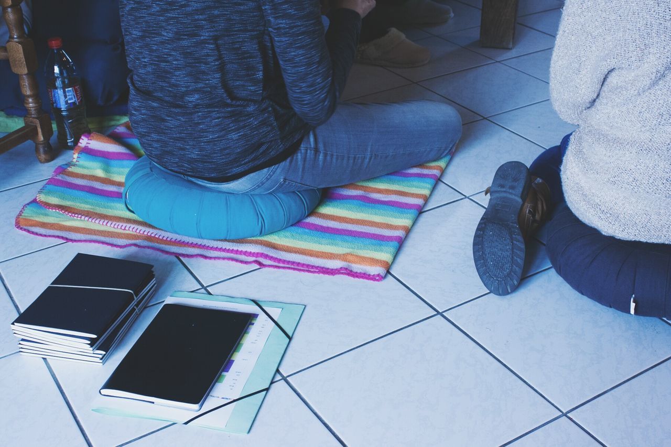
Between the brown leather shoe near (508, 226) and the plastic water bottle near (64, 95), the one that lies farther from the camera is the plastic water bottle.
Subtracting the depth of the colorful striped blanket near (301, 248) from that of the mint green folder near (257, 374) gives -0.27 m.
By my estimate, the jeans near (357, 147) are 1.99 m from the camera.
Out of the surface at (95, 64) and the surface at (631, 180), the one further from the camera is the surface at (95, 64).
